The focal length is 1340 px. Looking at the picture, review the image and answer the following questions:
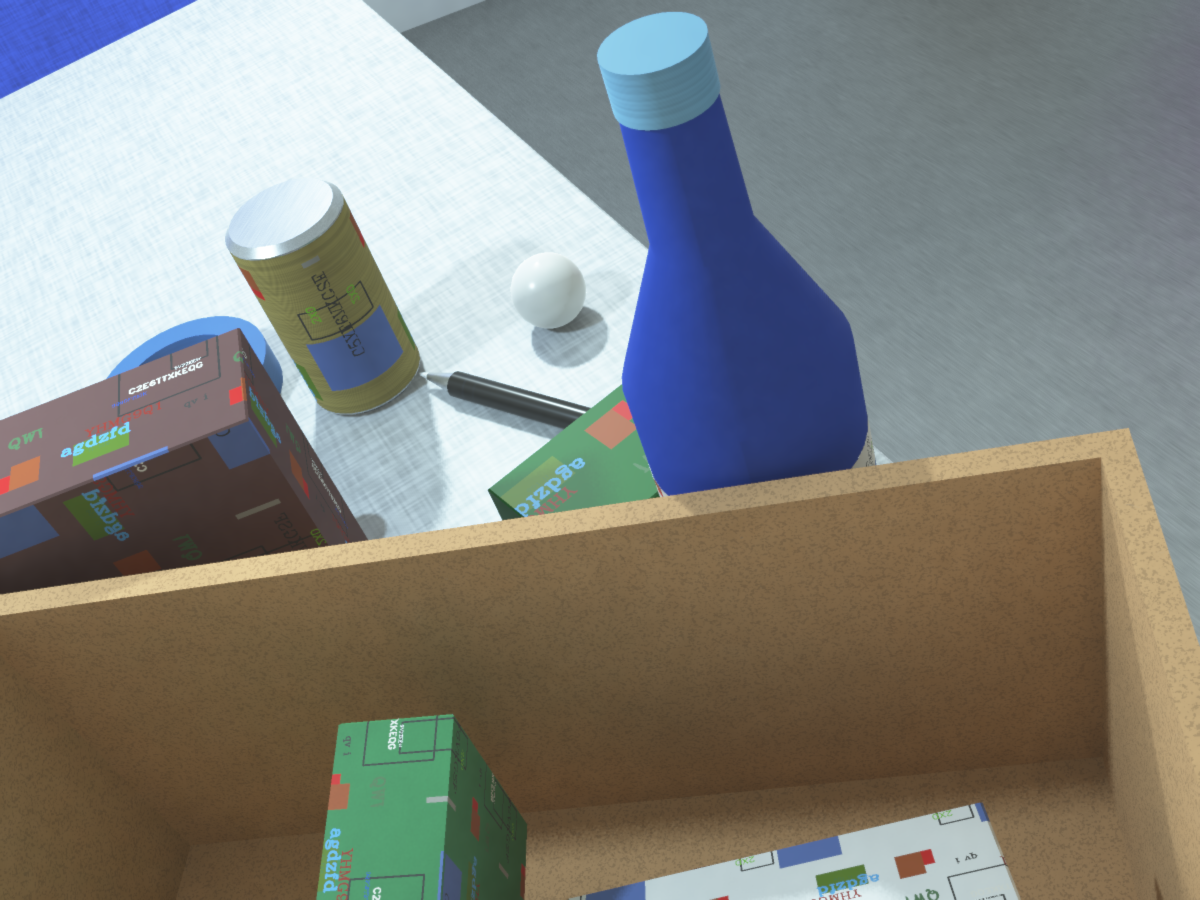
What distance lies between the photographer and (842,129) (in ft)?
6.868

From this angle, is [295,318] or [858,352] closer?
[295,318]

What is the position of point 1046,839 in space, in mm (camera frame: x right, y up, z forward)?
(162, -141, 485)

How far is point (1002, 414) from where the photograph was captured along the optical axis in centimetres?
160.5

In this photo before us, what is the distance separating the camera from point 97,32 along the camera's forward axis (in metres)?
1.212

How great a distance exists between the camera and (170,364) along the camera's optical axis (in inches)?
19.78

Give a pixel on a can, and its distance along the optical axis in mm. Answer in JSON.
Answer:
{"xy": [324, 294], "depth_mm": 698}

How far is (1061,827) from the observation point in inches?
19.17

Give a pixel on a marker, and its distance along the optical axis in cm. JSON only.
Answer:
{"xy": [508, 398], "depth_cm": 71.6}

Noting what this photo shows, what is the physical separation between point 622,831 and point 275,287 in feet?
1.100

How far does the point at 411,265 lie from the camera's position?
0.850m

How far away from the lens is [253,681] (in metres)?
0.489

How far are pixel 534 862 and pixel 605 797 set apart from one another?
3.8 centimetres

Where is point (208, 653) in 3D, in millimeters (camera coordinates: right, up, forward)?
(-140, -73, 477)

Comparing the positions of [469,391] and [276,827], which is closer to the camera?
[276,827]

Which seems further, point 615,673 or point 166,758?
point 166,758

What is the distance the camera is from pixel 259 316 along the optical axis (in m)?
0.856

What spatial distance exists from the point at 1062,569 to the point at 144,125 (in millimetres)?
895

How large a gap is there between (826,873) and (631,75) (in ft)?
0.767
